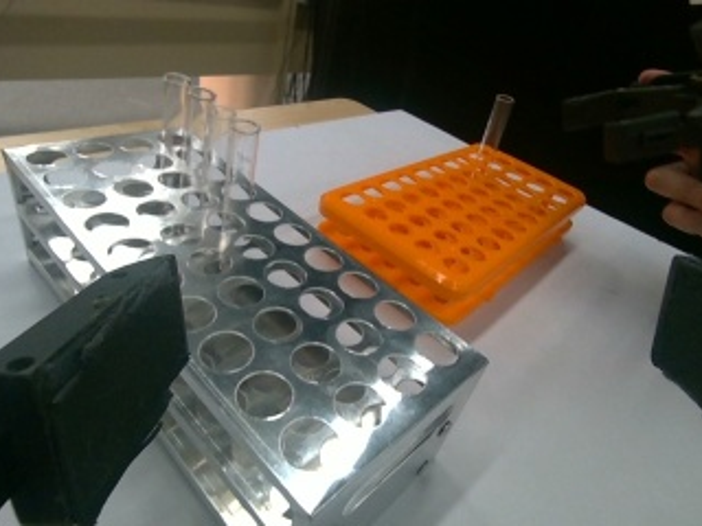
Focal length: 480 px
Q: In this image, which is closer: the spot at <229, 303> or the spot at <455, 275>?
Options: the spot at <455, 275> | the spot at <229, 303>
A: the spot at <229, 303>
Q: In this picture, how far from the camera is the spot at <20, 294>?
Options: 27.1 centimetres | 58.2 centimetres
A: 27.1 centimetres
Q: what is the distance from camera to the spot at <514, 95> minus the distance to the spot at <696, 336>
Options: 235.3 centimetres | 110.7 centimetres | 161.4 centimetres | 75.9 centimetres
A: 110.7 centimetres
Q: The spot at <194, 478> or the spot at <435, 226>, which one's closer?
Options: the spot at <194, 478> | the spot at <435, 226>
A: the spot at <194, 478>
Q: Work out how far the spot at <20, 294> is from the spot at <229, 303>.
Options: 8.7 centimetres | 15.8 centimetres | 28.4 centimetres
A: 15.8 centimetres
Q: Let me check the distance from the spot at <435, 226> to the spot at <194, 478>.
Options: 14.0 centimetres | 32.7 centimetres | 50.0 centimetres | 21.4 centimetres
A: 21.4 centimetres
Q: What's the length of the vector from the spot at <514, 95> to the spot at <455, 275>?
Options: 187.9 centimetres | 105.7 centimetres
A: 105.7 centimetres
